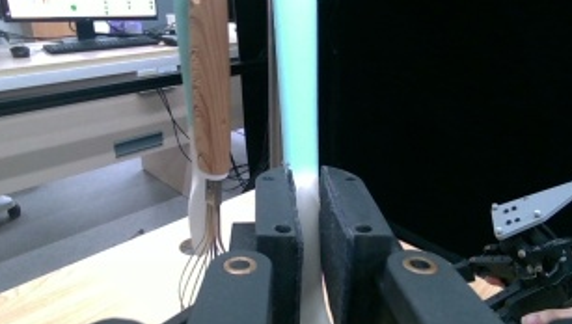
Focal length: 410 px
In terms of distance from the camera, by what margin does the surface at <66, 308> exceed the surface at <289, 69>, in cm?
39 cm
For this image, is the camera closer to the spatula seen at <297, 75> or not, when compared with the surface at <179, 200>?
yes
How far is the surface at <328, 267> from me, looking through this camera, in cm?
9 cm
